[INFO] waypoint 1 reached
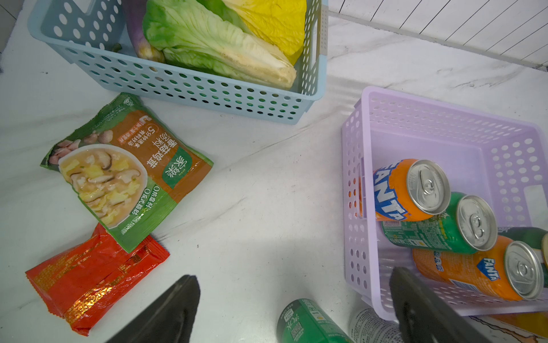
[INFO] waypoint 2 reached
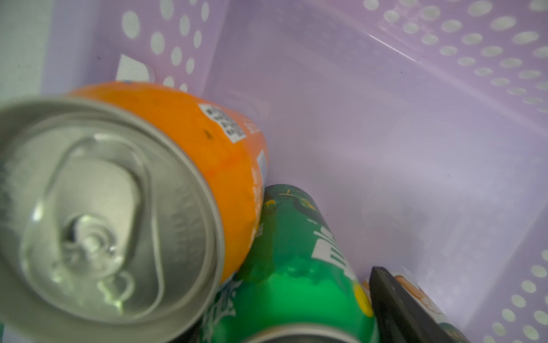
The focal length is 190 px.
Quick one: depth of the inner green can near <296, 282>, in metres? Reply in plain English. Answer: In camera coordinates, the inner green can near <296, 282> has a depth of 0.061 m.
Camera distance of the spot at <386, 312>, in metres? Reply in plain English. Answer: The distance between the camera and the spot at <386, 312> comes out to 0.075 m.
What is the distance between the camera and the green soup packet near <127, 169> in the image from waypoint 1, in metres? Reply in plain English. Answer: By my estimate, the green soup packet near <127, 169> in the image from waypoint 1 is 0.220 m from the camera.
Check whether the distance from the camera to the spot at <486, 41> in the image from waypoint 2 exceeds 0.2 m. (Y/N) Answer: N
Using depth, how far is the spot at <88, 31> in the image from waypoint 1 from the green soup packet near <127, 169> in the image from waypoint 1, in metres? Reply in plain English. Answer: The actual distance between the spot at <88, 31> in the image from waypoint 1 and the green soup packet near <127, 169> in the image from waypoint 1 is close to 0.156 m.
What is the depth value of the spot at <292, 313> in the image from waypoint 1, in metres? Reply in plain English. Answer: The spot at <292, 313> in the image from waypoint 1 has a depth from the camera of 0.219 m.
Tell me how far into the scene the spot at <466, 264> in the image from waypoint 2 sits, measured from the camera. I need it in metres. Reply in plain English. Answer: The distance between the camera and the spot at <466, 264> in the image from waypoint 2 comes out to 0.176 m.
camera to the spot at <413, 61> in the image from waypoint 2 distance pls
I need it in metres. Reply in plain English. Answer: The z-distance from the camera to the spot at <413, 61> in the image from waypoint 2 is 0.135 m.
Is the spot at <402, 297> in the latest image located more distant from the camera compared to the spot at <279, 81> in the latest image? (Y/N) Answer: N
